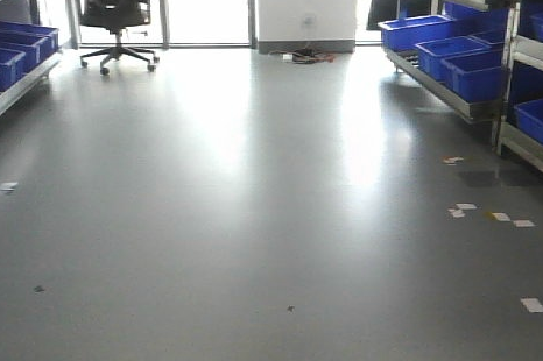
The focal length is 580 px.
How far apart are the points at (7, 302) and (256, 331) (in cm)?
74.8
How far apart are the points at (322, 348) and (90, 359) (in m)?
0.597
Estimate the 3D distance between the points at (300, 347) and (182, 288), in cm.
44.4
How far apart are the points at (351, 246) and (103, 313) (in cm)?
85.7
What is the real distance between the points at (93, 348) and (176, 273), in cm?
40.7
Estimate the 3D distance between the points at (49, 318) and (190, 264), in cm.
45.1
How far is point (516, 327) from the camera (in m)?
1.554
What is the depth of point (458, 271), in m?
1.817
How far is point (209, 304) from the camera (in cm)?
167.1
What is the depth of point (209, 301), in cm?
168.3
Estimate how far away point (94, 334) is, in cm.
154.9
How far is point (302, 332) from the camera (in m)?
1.543
